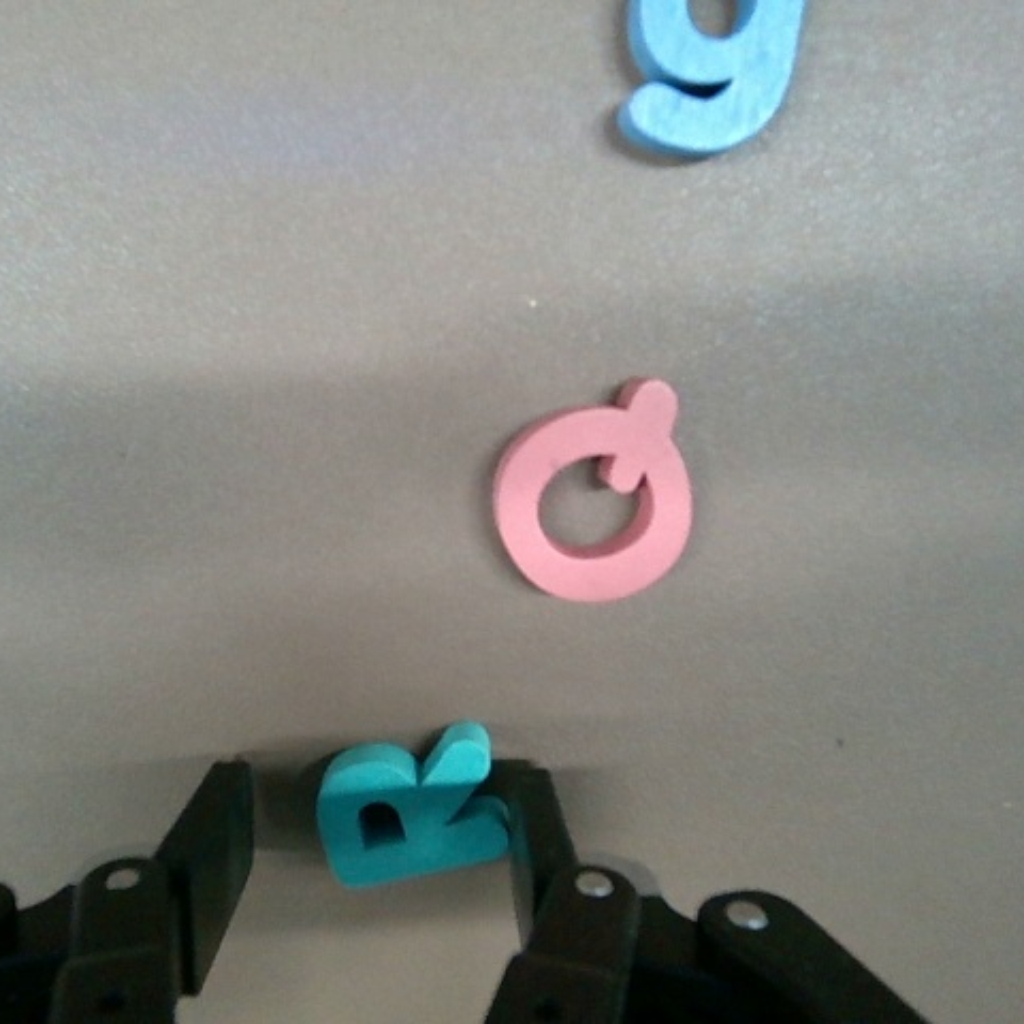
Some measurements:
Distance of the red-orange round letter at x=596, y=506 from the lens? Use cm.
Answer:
About 14.3 centimeters.
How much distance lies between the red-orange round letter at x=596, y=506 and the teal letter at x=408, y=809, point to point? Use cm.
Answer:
Roughly 6.3 centimeters in a straight line.
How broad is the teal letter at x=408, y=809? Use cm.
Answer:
It measures about 2.9 centimeters.
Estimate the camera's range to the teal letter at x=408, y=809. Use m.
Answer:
0.146 meters or so.
